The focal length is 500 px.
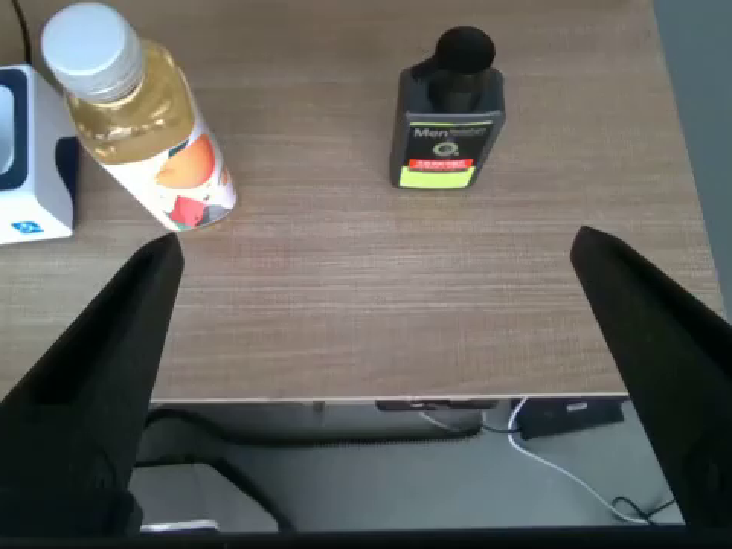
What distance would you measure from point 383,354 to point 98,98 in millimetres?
229

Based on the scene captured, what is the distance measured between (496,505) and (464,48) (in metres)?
1.021

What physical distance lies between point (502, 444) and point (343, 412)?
1.160 ft

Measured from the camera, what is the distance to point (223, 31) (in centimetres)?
41.4

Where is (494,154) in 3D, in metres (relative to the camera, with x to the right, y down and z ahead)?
(0.099, -0.094, 0.393)

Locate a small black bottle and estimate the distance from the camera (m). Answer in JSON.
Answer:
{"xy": [449, 124], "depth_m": 0.296}

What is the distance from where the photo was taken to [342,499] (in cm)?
104.1

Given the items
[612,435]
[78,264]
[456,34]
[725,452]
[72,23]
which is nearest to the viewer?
[725,452]

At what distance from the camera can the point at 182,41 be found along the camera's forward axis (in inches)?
16.13

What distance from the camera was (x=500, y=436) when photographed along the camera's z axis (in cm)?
110.5

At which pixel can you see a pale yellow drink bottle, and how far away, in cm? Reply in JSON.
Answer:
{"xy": [147, 130], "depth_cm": 23.9}

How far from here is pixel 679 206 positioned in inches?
15.25

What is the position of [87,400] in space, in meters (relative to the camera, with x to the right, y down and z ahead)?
(-0.042, 0.019, 0.072)

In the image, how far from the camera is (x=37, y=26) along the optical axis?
0.407 m

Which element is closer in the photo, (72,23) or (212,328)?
(72,23)

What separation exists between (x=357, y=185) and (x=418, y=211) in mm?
50

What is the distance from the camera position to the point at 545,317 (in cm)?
35.7

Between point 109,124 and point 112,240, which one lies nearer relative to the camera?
point 109,124

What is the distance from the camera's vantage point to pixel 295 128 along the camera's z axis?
391mm
